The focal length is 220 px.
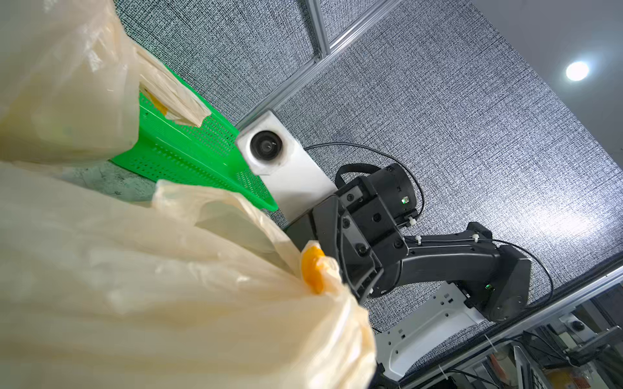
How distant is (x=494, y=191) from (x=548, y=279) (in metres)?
0.286

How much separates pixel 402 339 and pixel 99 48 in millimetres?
518

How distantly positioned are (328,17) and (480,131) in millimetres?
580

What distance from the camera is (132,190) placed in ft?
1.073

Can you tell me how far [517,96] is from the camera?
0.674 m

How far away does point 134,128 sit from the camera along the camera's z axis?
0.758ft

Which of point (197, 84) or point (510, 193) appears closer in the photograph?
point (197, 84)

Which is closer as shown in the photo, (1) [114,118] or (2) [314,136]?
(1) [114,118]

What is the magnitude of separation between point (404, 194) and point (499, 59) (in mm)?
778

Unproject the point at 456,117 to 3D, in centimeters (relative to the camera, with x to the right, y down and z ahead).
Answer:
(44.9, -24.6, 70.6)

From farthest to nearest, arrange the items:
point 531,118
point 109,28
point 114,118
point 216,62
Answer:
point 531,118
point 216,62
point 114,118
point 109,28

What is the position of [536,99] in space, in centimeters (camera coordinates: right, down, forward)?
(66.6, -28.5, 66.5)

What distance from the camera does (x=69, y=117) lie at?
17.7 centimetres

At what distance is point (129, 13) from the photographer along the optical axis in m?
0.415

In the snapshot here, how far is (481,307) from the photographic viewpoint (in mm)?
334

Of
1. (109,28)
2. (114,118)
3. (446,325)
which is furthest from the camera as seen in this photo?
(446,325)

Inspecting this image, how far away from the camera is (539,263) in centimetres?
65.5

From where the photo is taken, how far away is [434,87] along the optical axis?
28.35 inches

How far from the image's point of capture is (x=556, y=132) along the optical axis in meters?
0.653

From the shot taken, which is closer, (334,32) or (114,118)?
(114,118)

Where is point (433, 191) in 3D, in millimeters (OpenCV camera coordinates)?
(378, -21, 714)

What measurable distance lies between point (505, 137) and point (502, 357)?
2.042ft

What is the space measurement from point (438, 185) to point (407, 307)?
39.0 centimetres
